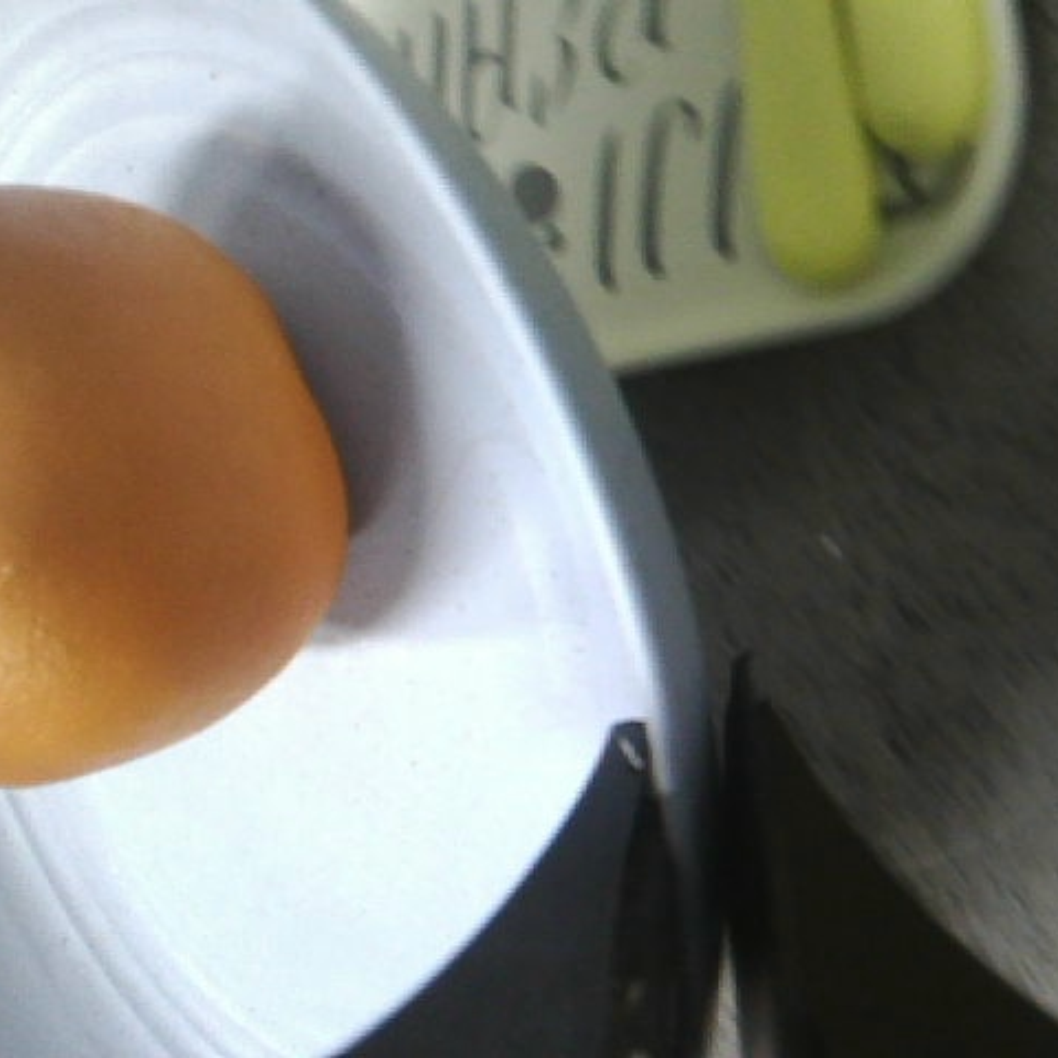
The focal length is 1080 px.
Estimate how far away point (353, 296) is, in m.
0.15
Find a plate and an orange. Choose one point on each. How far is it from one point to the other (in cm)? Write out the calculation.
Plate: pixel (245, 891), depth ≈ 18.7 cm
Orange: pixel (162, 490), depth ≈ 12.5 cm
Gap across the image ≈ 6.9 cm
Depth gap = 18.7 − 12.5 = 6.2 cm
Straight-line distance = √(gap across the image² + depth gap²) = √(6.9² + 6.2²) = 9.3 cm
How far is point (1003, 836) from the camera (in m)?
0.19
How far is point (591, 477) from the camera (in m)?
0.10
